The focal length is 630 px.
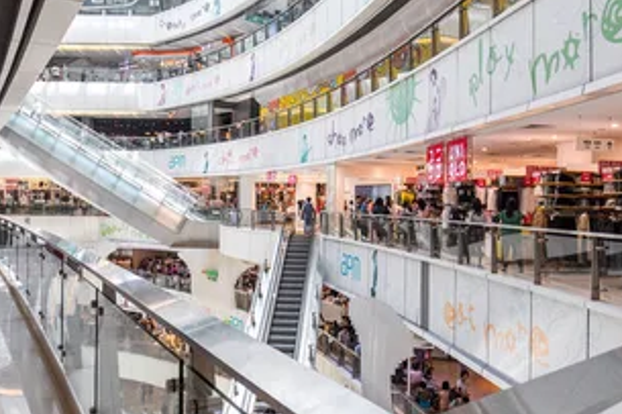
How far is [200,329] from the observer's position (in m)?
2.01

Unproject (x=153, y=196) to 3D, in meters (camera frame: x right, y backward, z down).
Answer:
(-5.45, -21.94, -0.36)

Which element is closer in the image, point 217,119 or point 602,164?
point 602,164

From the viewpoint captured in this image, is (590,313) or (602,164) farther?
(602,164)

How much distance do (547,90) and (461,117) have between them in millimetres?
2840

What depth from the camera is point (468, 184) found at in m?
13.7

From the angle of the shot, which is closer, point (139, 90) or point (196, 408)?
point (196, 408)

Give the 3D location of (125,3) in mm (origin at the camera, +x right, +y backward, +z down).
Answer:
(-10393, -35187, -11440)

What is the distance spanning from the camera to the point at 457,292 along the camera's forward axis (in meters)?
9.86

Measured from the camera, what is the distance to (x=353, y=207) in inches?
823

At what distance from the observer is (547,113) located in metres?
8.88

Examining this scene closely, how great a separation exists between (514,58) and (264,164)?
1615 centimetres

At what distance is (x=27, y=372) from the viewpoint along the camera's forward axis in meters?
4.95

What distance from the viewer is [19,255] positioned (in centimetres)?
852

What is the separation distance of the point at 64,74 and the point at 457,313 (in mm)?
31160

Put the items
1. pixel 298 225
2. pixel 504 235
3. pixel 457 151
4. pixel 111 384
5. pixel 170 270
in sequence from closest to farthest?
1. pixel 111 384
2. pixel 504 235
3. pixel 457 151
4. pixel 298 225
5. pixel 170 270

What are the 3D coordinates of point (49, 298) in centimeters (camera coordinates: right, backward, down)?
(-228, -555, 80)

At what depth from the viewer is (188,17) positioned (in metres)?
31.8

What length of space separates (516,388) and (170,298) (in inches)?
63.8

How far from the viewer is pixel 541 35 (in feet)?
27.4

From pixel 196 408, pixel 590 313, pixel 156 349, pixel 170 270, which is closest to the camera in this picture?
pixel 196 408

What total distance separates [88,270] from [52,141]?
18.1 m

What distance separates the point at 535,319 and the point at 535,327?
0.33 feet
